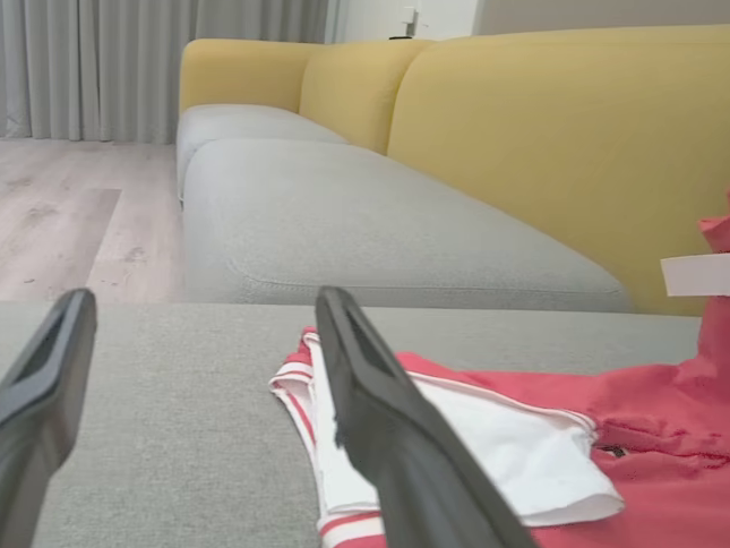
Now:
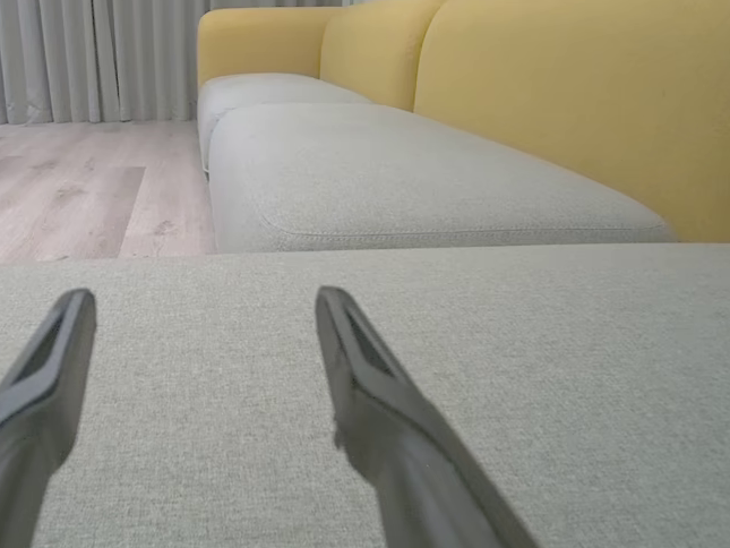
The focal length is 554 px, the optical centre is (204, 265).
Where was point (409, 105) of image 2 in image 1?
[383, 149]
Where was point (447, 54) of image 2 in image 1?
[422, 102]
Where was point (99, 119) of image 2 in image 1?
[78, 137]
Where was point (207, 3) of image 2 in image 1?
[193, 29]
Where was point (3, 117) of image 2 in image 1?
out of view
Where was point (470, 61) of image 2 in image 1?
[443, 110]
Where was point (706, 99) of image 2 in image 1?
[667, 169]
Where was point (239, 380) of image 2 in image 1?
[184, 460]
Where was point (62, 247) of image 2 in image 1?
[30, 269]
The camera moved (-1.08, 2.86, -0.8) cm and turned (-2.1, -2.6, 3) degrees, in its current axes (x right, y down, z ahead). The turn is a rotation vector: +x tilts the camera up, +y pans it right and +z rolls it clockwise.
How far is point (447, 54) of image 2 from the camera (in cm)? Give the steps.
Same point in image 1: (422, 102)
Lens distortion: small
With the camera's turn undone = (422, 102) rotated by (2.1, 2.6, -3) degrees = (445, 64)
Parallax in y = 64 - 54 = 10 px
Pixels from centre = 64 - 265 = -201 px
Depth = (focal length · move down - pixels from centre · move ahead) / parallax = (554 · 2.86 - (-201) · (-0.8)) / 10 = (1584.44 - 160.8) / 10 = 1423.64 / 10 = 142.4 cm
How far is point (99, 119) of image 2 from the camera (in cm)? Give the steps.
Same point in image 1: (78, 137)
Lens distortion: small
With the camera's turn undone = (78, 137) rotated by (2.1, 2.6, -3) degrees = (96, 123)
Parallax in y = 123 - 119 = 4 px, too small to triangulate
Estimated depth ≈ 369.0 cm
